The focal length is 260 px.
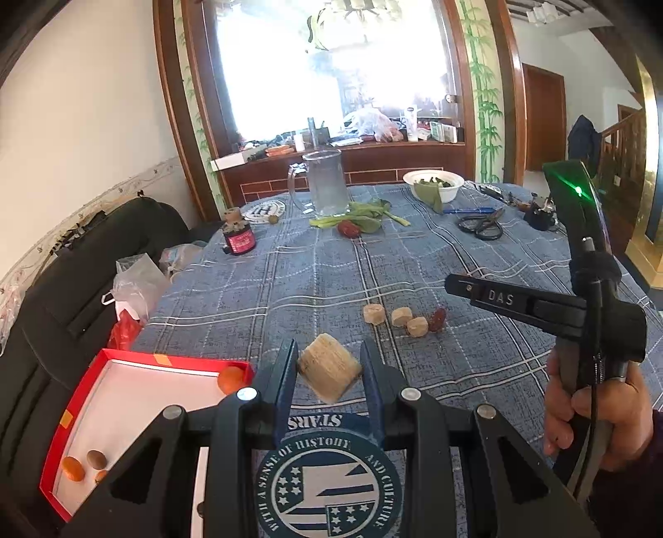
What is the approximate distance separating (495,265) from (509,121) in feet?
3.16

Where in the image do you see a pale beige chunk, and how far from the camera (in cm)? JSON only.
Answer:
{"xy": [329, 366], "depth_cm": 10.6}

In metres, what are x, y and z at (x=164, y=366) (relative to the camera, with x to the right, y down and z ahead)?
(-0.204, 0.107, 0.256)

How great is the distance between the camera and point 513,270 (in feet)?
1.03

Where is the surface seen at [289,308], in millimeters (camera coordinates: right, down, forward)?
(-52, 37, 326)

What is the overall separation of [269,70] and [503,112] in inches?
46.27

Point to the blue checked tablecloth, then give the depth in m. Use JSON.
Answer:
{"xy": [414, 257], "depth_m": 0.381}

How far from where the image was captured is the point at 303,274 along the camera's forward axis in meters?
0.39

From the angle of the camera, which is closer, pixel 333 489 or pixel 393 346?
pixel 333 489

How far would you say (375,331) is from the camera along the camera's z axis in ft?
0.92

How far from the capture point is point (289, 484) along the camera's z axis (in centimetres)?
15.4

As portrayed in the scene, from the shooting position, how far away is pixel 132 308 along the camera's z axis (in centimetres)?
62.2

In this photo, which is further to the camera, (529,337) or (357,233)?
(357,233)

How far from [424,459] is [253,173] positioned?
1272mm

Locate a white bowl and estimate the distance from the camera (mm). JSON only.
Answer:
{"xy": [451, 178], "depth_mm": 554}

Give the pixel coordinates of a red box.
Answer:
[74, 409]

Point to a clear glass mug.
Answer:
[323, 184]

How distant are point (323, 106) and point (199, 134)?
0.74m

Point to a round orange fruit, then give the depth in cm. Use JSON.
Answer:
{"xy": [230, 379], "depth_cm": 21.9}

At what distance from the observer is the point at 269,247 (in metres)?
0.48

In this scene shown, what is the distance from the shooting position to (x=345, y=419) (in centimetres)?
20.2

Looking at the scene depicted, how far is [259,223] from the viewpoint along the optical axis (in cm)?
59.2

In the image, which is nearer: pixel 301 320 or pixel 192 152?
pixel 301 320
